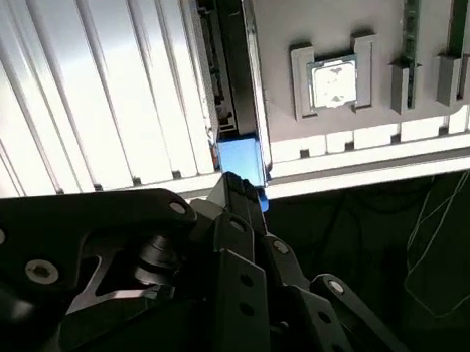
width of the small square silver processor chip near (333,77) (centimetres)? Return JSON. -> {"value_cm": 3.5}
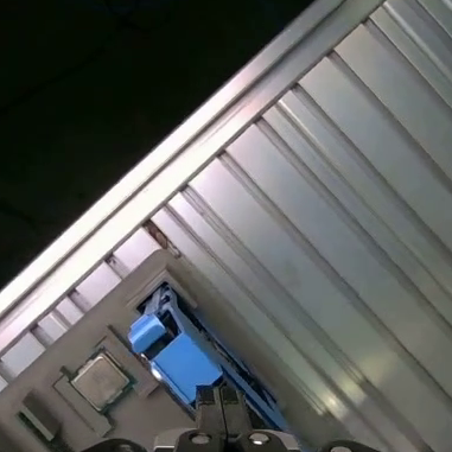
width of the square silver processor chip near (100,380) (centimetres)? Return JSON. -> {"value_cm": 3.4}
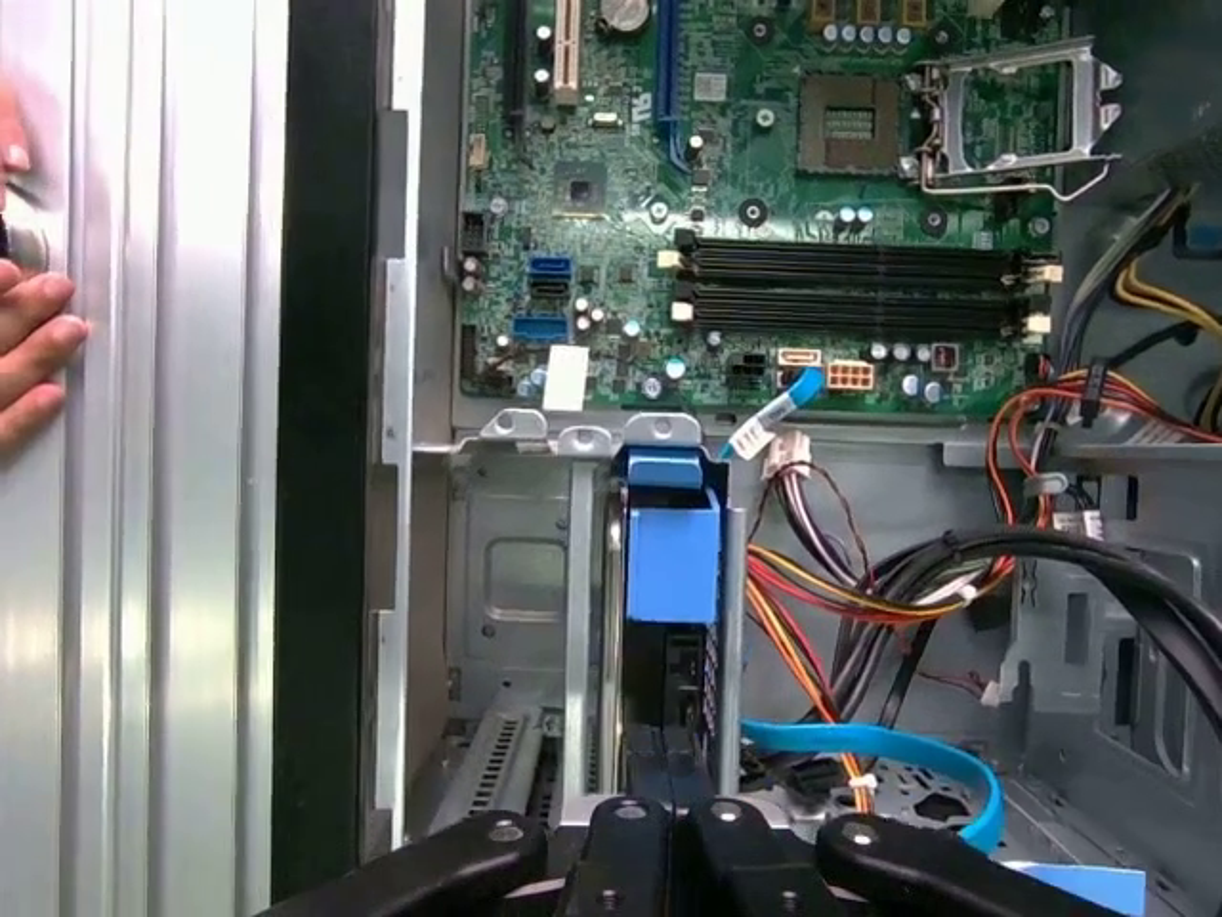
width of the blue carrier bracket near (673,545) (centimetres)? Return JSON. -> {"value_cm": 2.1}
